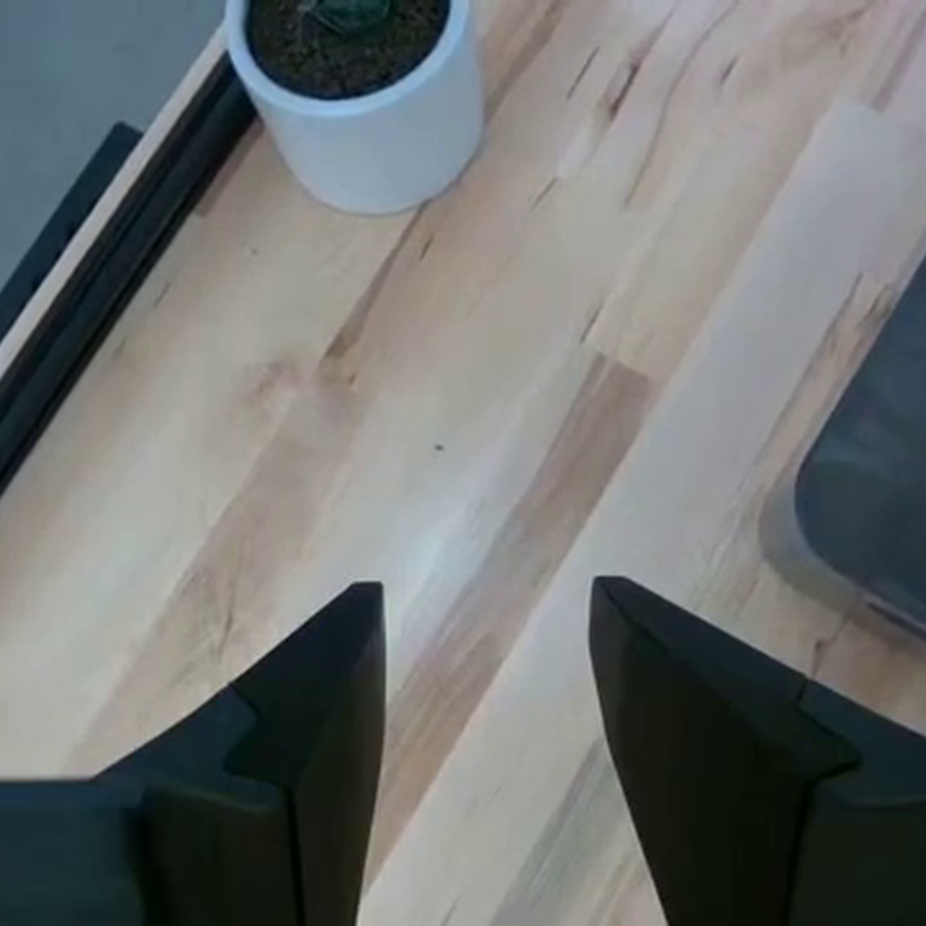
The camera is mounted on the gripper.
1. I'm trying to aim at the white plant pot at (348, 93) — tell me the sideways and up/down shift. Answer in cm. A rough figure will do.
left 3cm; up 8cm
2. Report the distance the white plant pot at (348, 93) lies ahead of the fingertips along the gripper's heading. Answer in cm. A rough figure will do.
24cm
